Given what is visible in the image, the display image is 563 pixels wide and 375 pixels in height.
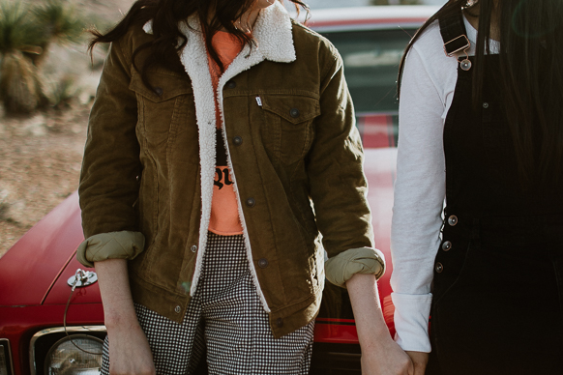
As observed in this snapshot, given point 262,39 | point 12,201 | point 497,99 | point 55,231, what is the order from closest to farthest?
point 497,99
point 262,39
point 55,231
point 12,201

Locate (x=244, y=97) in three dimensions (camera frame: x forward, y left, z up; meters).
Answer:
(1.39, 0.08, 0.20)

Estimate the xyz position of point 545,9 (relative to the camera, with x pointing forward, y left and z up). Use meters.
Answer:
(1.21, -0.55, 0.37)

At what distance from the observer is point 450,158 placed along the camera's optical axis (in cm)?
126

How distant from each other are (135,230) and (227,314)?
0.30 metres

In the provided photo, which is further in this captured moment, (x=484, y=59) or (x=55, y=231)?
(x=55, y=231)

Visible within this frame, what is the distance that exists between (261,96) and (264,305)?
479mm

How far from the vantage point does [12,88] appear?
910 centimetres

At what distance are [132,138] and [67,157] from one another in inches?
224

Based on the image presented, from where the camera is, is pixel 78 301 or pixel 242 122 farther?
pixel 78 301

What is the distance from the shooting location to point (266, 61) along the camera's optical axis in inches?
55.8

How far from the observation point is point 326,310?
62.1 inches

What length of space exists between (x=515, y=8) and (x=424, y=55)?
21 cm

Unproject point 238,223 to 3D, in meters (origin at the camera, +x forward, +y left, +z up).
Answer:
(1.45, 0.10, -0.08)

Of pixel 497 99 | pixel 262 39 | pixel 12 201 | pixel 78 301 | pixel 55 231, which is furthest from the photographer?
pixel 12 201

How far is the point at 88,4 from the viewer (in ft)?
138

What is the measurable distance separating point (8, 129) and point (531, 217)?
8084 millimetres

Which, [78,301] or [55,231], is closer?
[78,301]

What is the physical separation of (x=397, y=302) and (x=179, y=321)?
500 mm

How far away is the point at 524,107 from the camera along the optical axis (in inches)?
46.3

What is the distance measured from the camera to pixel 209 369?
150 cm

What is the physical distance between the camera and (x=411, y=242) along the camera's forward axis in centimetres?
127

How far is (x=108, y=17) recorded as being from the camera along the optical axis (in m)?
39.5
